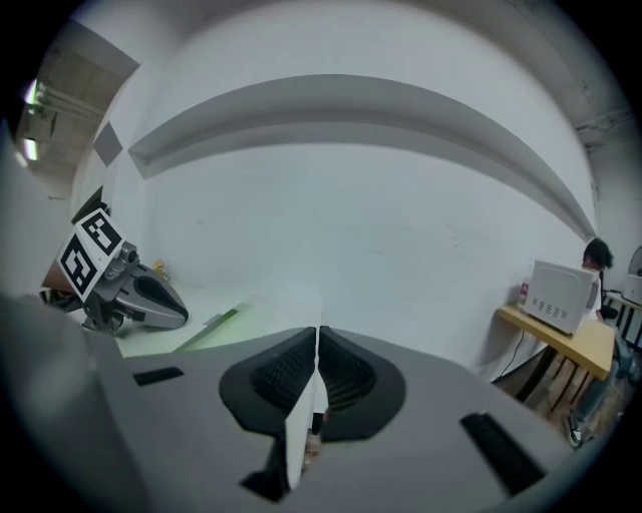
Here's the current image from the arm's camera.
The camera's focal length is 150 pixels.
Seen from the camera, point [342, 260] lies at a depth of 0.514 metres.
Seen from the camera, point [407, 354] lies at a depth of 0.065 metres.
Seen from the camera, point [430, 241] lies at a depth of 0.484 metres.
